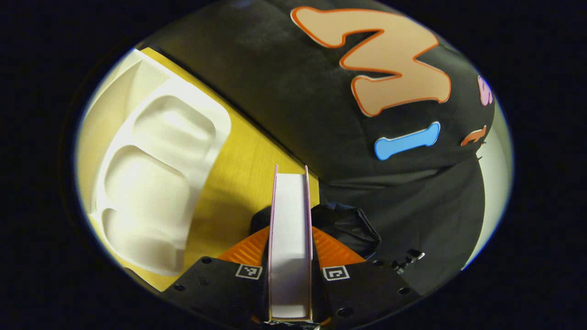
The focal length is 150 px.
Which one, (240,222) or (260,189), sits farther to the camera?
(260,189)

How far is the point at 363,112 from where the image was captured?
1.063ft

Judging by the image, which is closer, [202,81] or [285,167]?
[202,81]

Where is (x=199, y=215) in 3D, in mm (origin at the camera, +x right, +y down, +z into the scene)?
(-202, 116, 253)

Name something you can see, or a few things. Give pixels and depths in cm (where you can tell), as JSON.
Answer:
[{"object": "white bookshelf", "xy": [156, 178]}, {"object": "pink-covered book", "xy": [290, 229], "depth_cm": 9.8}]

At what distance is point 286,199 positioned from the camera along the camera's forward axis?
112 millimetres

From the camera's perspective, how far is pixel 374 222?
2.323ft

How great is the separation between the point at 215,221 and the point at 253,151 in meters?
0.260

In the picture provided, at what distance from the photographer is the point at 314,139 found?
0.456 m

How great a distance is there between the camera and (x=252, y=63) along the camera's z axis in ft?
0.759

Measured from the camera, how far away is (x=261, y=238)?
0.362ft

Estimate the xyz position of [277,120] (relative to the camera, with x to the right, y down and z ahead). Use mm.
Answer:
(-48, -154, 400)

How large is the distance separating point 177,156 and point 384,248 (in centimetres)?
107.4

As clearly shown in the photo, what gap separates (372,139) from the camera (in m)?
0.419

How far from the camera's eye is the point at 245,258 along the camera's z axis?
0.253 ft

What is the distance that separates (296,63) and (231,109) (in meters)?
0.254

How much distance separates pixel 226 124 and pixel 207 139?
32mm

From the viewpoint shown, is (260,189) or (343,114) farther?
(260,189)
